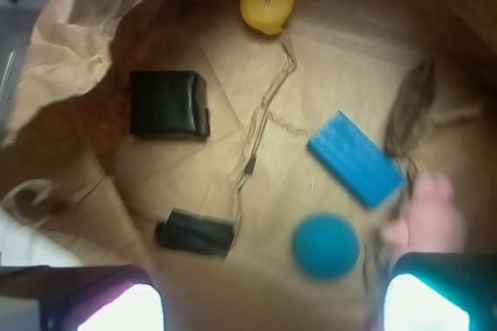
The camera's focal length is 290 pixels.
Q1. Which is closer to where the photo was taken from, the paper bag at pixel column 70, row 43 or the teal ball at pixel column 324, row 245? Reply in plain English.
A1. The paper bag is closest.

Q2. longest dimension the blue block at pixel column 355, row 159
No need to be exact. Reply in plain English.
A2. That's around 62 mm.

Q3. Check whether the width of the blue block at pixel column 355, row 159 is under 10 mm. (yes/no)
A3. No

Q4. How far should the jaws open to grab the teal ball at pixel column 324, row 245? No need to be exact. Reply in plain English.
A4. It measures about 43 mm.

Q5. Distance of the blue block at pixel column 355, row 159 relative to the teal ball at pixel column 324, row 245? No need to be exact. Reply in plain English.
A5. It comes to 59 mm.

